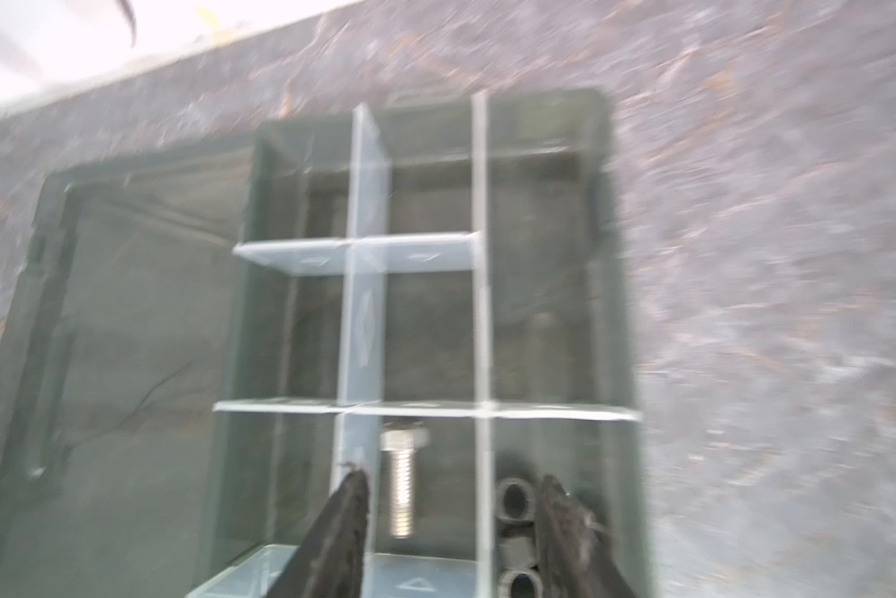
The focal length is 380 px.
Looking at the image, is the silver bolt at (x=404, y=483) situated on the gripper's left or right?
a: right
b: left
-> b
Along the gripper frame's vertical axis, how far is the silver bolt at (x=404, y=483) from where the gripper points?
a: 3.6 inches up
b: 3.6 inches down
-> b
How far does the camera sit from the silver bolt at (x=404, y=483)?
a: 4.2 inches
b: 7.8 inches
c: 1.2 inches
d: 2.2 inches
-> b
